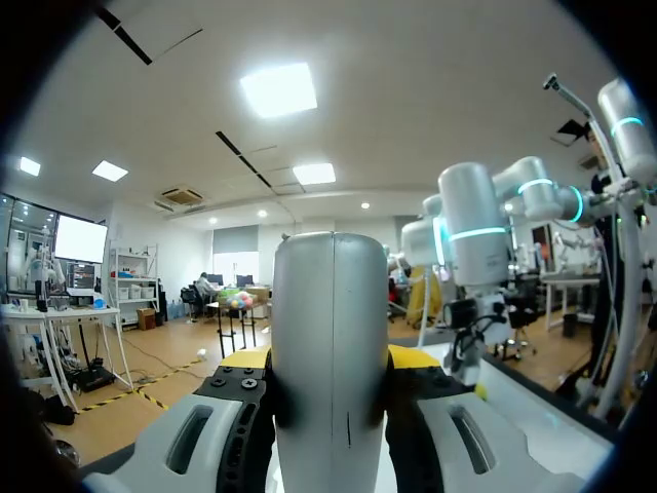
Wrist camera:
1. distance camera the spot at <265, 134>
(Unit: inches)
85.1 in
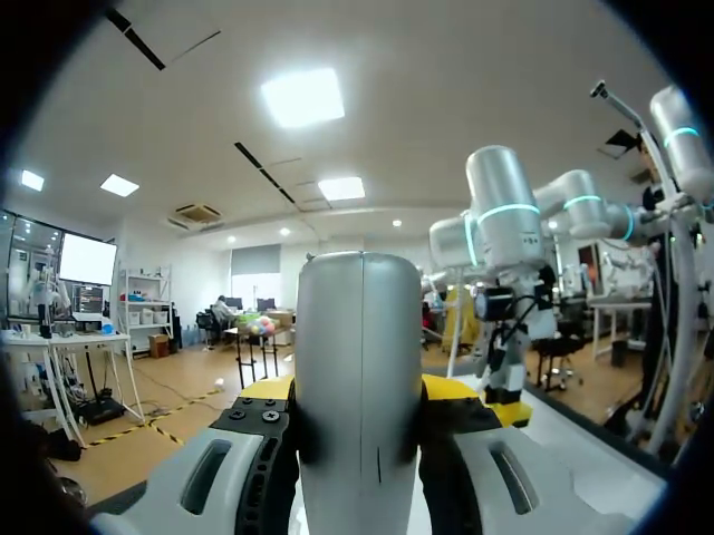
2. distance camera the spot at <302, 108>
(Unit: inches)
61.2 in
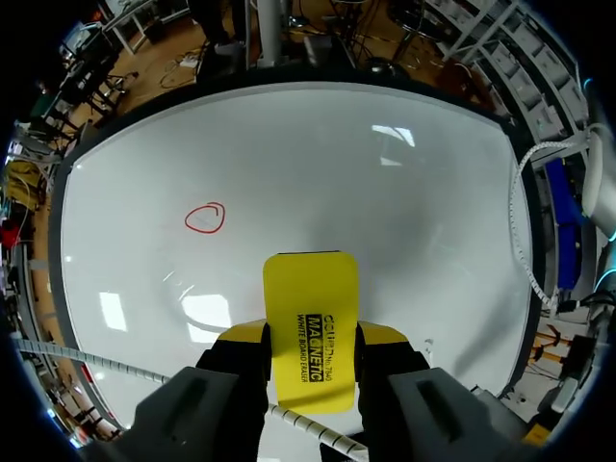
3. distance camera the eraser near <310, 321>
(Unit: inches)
3.5 in
